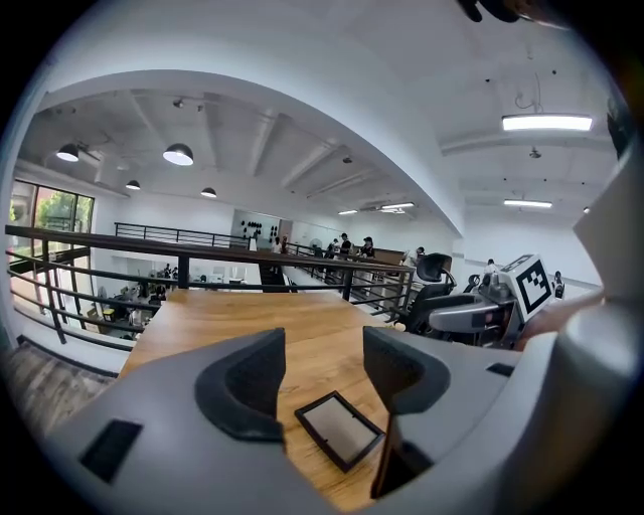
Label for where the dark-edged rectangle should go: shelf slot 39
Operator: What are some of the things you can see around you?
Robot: Table, framed rectangle, railings, office chair, lights, windows, people
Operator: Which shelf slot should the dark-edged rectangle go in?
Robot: It should go in shelf slot 39.
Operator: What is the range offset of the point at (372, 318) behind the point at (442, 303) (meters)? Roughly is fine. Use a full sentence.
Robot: The difference in camera distance, the point at (372, 318) minus the point at (442, 303), is 0.5 metres.
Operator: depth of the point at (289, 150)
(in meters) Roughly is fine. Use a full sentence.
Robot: In this image, the depth of the point at (289, 150) is roughly 3.6 metres.
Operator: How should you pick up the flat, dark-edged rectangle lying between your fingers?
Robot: Grip gently by opposite edges
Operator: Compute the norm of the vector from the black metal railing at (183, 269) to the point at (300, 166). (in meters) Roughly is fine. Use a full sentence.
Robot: The distance separating the black metal railing at (183, 269) and the point at (300, 166) is roughly 4.6 metres.
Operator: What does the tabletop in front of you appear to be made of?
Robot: It looks like it's made of wood.
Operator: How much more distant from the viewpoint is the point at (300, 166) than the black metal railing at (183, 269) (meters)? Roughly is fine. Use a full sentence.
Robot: The depth of the point at (300, 166) exceeds that of the black metal railing at (183, 269) by 3.6 metres.
